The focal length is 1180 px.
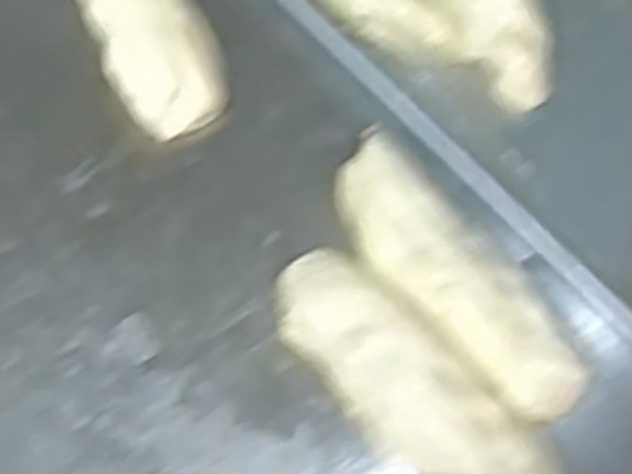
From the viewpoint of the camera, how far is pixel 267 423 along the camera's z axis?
1.800 ft

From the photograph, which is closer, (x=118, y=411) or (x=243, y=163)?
(x=118, y=411)

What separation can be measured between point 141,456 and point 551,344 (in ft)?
0.63

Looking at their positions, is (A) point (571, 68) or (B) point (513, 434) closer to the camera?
(B) point (513, 434)

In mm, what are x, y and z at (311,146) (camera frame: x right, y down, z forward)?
(-2, -46, 603)

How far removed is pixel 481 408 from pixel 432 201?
101 millimetres

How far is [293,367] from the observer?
556mm

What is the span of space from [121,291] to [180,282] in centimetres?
2.9

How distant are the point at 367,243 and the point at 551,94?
0.14 m

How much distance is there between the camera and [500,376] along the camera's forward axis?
533 mm

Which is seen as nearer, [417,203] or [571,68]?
[417,203]

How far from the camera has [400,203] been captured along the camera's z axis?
22.13 inches

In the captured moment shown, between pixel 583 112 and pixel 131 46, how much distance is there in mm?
236

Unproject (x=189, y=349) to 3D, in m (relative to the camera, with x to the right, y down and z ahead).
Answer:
(-0.059, 0.052, 0.556)

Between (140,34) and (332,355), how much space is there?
0.633ft

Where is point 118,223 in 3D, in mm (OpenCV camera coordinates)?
(-98, -7, 581)

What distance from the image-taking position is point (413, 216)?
55.8cm

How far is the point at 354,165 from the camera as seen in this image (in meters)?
0.58

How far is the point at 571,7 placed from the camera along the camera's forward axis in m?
0.65

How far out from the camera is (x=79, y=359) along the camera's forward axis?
55.2cm

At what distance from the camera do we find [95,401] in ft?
1.78
